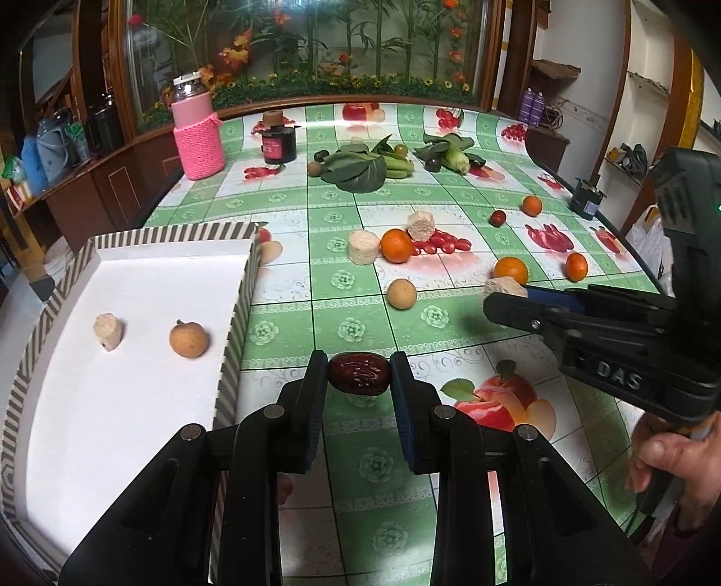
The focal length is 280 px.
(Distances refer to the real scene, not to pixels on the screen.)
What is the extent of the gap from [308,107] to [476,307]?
1.691ft

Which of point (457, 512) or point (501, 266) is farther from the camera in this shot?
point (501, 266)

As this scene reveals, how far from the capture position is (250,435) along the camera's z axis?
66mm

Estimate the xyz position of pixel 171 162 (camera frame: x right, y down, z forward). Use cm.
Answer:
(-88.0, -62.7, 99.0)

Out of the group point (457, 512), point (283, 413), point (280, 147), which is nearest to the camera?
point (457, 512)

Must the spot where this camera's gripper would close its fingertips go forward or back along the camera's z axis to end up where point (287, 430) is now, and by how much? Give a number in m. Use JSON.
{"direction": "back", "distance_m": 0.057}

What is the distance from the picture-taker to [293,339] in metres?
0.200

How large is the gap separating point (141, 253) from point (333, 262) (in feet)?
0.706

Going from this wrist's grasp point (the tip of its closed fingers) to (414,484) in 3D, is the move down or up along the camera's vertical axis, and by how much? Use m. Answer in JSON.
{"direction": "down", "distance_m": 0.077}

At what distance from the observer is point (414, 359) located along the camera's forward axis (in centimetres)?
19.2

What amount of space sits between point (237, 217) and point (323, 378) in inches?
10.70

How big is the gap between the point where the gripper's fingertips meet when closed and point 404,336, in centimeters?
8.3

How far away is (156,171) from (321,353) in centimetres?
144.4

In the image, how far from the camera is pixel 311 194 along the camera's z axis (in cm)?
34.2

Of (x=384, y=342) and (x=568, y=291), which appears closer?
(x=568, y=291)

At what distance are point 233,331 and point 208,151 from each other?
362 millimetres

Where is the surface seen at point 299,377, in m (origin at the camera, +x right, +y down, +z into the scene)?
(-0.039, 0.055, 0.179)

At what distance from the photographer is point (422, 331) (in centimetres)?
20.9

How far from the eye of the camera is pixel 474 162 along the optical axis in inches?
16.99

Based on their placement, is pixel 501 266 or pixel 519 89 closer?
pixel 501 266

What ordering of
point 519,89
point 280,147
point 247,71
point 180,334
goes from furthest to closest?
point 519,89, point 247,71, point 280,147, point 180,334

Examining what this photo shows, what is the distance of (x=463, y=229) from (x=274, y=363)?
9.88 inches

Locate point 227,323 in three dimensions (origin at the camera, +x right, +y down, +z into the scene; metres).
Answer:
(-0.102, 0.023, 0.201)

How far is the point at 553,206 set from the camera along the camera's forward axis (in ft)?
1.272

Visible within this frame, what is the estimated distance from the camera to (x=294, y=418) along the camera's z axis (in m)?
0.077

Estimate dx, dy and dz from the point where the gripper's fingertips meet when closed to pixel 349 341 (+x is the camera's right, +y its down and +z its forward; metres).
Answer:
(-0.005, -0.001, 0.070)

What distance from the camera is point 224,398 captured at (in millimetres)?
137
